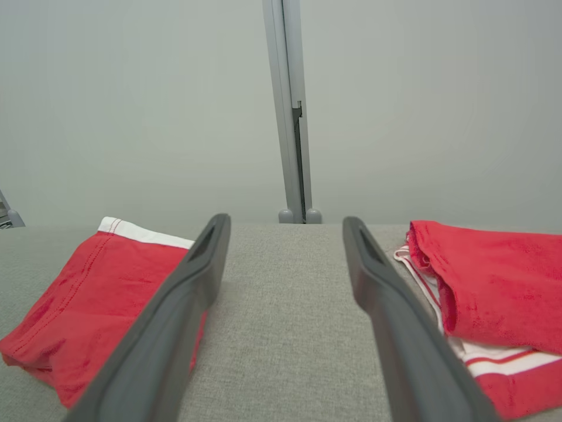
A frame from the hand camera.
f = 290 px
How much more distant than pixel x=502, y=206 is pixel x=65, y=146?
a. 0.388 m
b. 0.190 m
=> b
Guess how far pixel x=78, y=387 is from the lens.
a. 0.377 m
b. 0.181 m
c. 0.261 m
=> b
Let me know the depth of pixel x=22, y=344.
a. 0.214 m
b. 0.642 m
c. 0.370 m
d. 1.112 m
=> a
